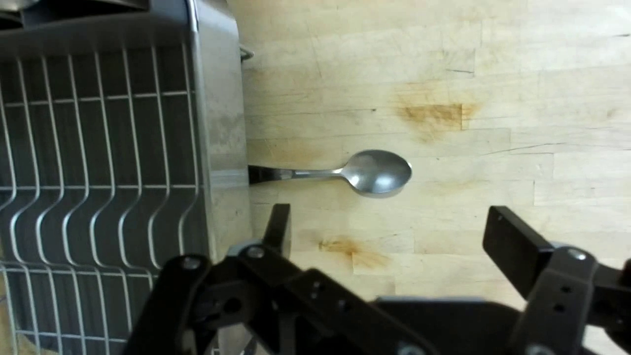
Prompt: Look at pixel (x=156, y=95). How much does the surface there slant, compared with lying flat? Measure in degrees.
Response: 1°

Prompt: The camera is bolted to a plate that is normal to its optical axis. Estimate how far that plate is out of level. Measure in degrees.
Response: 15°

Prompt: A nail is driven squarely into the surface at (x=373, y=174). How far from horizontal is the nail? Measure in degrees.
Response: 88°

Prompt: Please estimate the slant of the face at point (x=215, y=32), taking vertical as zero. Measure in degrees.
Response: 1°

